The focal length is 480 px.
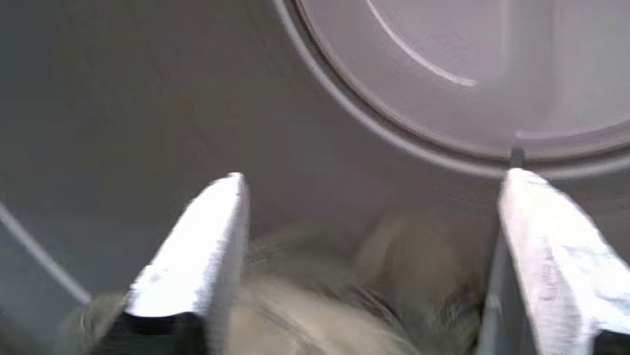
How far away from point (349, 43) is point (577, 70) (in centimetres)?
29.9

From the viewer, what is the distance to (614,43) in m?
0.562

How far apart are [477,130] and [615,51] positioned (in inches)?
7.38

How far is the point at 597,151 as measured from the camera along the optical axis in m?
0.619

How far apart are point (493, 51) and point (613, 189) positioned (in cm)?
23.7

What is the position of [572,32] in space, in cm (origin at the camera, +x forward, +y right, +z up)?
(57.8, 31.4, 17.7)

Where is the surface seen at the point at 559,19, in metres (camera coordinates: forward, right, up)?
(0.578, 0.298, 0.192)

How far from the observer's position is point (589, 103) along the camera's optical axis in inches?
23.61

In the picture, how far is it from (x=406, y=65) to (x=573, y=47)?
0.697 feet

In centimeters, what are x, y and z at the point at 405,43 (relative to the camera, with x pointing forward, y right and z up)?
(66.8, 12.6, 18.5)

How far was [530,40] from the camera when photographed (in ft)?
1.974

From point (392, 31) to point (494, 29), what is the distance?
135 mm

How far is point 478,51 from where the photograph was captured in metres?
0.634

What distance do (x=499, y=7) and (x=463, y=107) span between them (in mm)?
134

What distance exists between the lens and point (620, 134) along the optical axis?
23.63 inches

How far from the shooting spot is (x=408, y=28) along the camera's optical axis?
2.159 ft

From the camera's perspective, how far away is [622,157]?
0.610m

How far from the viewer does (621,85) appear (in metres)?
0.577
